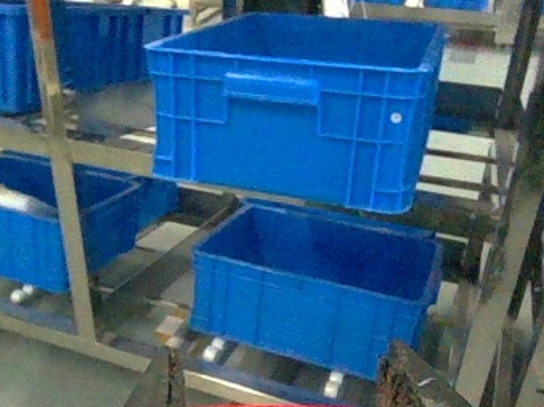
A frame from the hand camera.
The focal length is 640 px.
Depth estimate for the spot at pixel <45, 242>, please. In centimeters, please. approximately 125.6 centimeters
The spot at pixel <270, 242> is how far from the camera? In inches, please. approximately 57.1 inches
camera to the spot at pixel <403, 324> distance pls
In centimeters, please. approximately 107.1 centimeters
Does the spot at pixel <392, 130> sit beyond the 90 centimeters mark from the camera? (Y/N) N
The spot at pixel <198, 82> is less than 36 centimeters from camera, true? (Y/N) N
